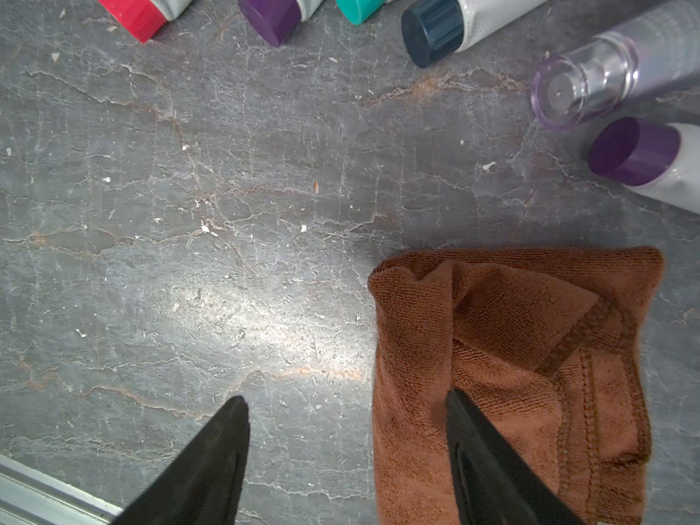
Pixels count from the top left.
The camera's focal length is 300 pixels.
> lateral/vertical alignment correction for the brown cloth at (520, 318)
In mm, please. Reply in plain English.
Roughly 80 mm to the right and 4 mm up.
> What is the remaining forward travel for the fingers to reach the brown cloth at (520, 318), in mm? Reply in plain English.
The brown cloth at (520, 318) is 48 mm ahead.
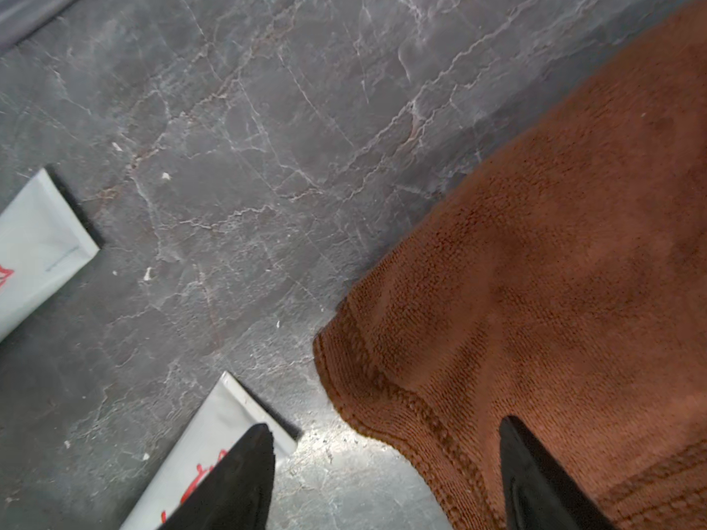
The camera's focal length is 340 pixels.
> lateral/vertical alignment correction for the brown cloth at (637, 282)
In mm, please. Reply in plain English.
Roughly 87 mm to the right and 31 mm up.
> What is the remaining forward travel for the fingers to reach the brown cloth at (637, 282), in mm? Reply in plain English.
The brown cloth at (637, 282) is 40 mm ahead.
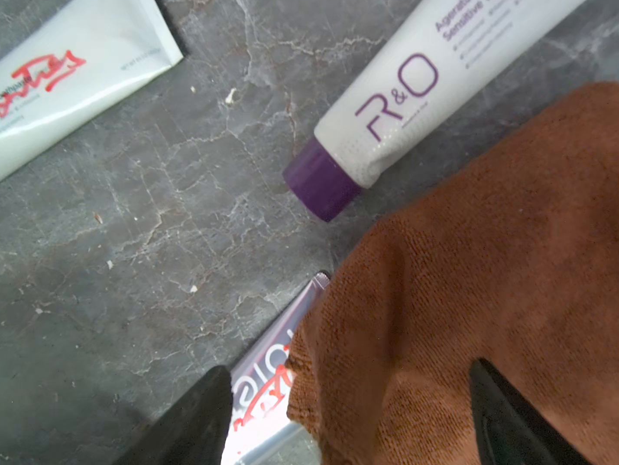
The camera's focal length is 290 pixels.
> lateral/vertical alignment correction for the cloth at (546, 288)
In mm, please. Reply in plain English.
Roughly 75 mm to the right and 18 mm up.
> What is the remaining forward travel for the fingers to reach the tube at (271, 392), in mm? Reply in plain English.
The tube at (271, 392) is 41 mm ahead.
